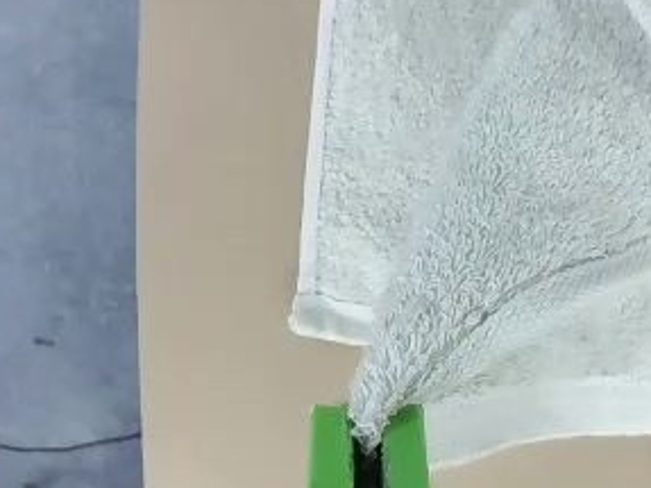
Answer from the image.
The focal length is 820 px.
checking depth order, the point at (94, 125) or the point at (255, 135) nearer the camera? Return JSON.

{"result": "point at (255, 135)"}

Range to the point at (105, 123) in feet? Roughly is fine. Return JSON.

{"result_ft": 4}

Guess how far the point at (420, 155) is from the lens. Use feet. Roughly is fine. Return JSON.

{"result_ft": 1}

